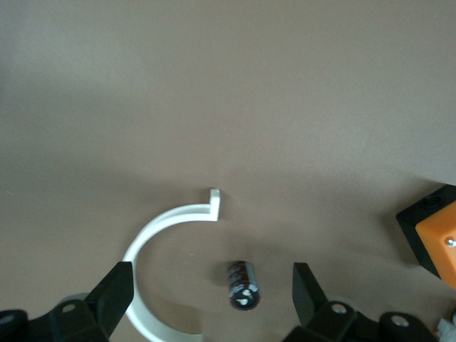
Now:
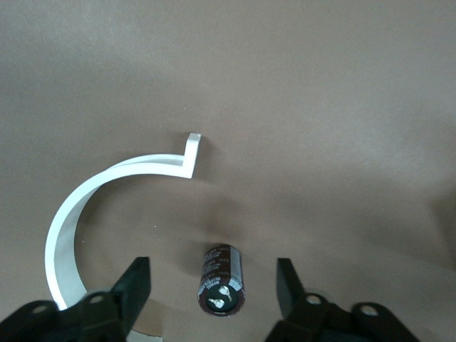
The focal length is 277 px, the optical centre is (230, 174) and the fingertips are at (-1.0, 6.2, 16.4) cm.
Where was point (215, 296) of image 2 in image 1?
[241, 297]
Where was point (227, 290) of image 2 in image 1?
[248, 292]
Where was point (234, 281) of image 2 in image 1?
[251, 286]
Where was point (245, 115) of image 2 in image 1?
[248, 173]
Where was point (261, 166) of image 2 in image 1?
[261, 205]
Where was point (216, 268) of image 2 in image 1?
[239, 279]
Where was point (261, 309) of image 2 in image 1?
[270, 304]
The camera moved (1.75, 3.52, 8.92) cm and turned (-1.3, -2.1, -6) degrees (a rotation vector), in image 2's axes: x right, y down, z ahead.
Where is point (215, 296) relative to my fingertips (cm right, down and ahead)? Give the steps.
Same point in image 1: (241, 297)
Lens distortion: small
Without the rotation = (241, 297) rotated by (1.3, 2.1, 6) degrees = (239, 291)
Disparity in x = 239 − 215 = 24 px
Pixels from centre = 239 − 230 = 9 px
Depth = (focal length × move right − pixels from centre × move ahead) ÷ disparity = (277 × 1.75 − 9 × 8.92) ÷ 24 = (484.75 − 80.28) ÷ 24 = 404.47 ÷ 24 = 16.9 cm
Right of the camera = (x − centre x) × depth ÷ focal length = (215 − 230) × 16.9 ÷ 277 = -0.9 cm
Down from the camera = (y − centre y) × depth ÷ focal length = (296 − 174) × 16.9 ÷ 277 = 7.4 cm
From the fingertips = (right, down, depth) − fingertips = (-0.9, 7.4, 16.9) − (-1.0, 6.2, 16.4) = (0.1, 1.2, 0.5) cm
Between the fingers? maybe
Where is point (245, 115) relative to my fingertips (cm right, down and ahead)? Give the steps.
Same point in image 1: (248, 173)
Lens distortion: small
Without the rotation = (248, 173) rotated by (1.3, 2.1, 6) degrees = (259, 169)
Disparity in y = 169 − 115 = 54 px
Pixels from centre = 169 − 174 = -5 px
Depth = (focal length × move down − pixels from centre × move ahead) ÷ disparity = (277 × 3.52 − (-5) × 8.92) ÷ 54 = (975.04 − (-44.6)) ÷ 54 = 1019.64 ÷ 54 = 18.9 cm
Right of the camera = (x − centre x) × depth ÷ focal length = (245 − 230) × 18.9 ÷ 277 = 1.0 cm
Down from the camera = (y − centre y) × depth ÷ focal length = (115 − 174) × 18.9 ÷ 277 = -4.0 cm
From the fingertips = (right, down, depth) − fingertips = (1.0, -4.0, 18.9) − (-1.0, 6.2, 16.4) = (2.0, -10.2, 2.5) cm
Between the fingers? no
